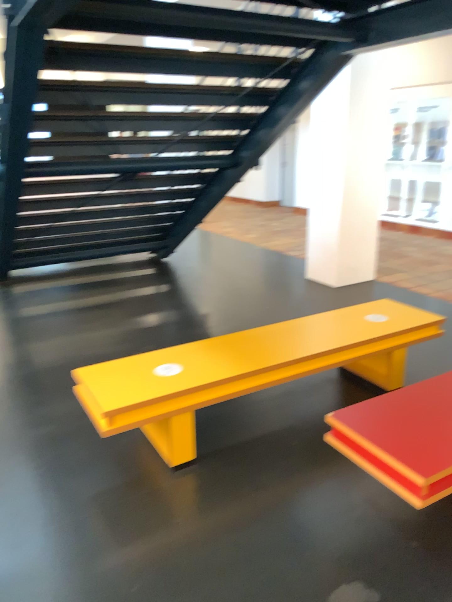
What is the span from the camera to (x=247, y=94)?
12.8 feet

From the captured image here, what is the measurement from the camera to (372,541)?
79.6 inches

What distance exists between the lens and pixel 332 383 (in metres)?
3.35

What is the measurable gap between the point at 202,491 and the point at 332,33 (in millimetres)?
2723

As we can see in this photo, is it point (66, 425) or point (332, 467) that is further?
point (66, 425)

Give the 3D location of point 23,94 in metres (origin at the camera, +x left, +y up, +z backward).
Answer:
(1.19, 1.18, -2.93)

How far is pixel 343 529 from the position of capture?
6.85ft

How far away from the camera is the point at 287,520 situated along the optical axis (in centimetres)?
214

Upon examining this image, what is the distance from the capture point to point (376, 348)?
299 centimetres

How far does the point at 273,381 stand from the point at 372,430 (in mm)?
681

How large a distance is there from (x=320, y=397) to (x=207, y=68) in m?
2.38

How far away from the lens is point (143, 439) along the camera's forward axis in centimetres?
273

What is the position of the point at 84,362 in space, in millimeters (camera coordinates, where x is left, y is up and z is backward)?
(1035, -501, -3676)

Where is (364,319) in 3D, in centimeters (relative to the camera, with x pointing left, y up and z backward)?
(-92, -17, -327)

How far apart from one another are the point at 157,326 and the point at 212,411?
1638mm

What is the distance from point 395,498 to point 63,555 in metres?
1.45

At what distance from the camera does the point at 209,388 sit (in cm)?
245

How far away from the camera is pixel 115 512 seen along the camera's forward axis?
220 cm

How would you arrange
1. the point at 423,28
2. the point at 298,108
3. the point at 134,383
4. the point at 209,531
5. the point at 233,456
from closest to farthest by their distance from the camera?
the point at 209,531 → the point at 134,383 → the point at 233,456 → the point at 423,28 → the point at 298,108

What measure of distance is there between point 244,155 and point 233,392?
282 cm

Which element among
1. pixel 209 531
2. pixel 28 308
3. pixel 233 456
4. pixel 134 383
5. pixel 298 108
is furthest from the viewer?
pixel 28 308

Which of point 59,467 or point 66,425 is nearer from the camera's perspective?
point 59,467
